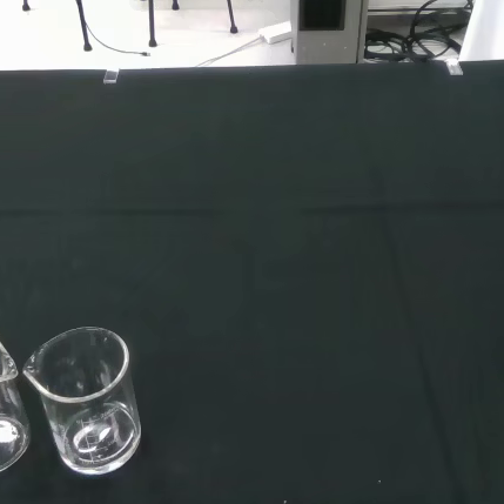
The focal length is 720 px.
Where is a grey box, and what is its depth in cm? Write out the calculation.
Pixel: (326, 7)
Opposite edges: (291, 8), (368, 8)
Size in the image = 368 - 291 = 77 px
Actual size ≈ 23.1 cm
Distance from the camera = focal length · actual size / size in the image = 720 · 23.1 / 77 = 216.0 cm
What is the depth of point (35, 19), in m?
2.75
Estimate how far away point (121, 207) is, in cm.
80.2
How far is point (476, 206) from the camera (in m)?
0.81
